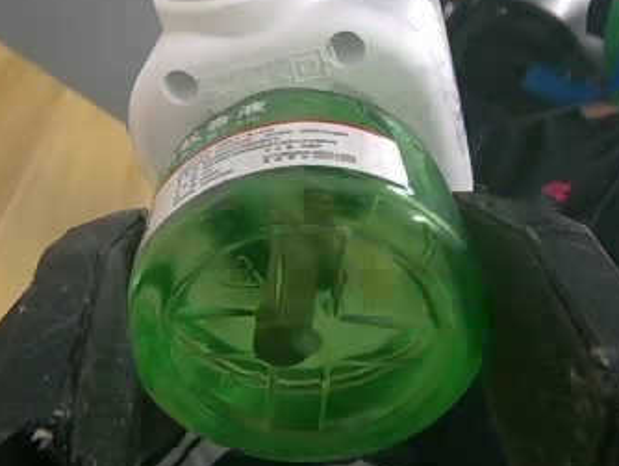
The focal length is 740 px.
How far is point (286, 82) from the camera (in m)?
0.107
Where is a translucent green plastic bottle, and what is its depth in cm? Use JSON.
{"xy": [308, 301], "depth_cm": 8.7}
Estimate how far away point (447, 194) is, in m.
0.094
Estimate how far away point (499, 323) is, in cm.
8.4
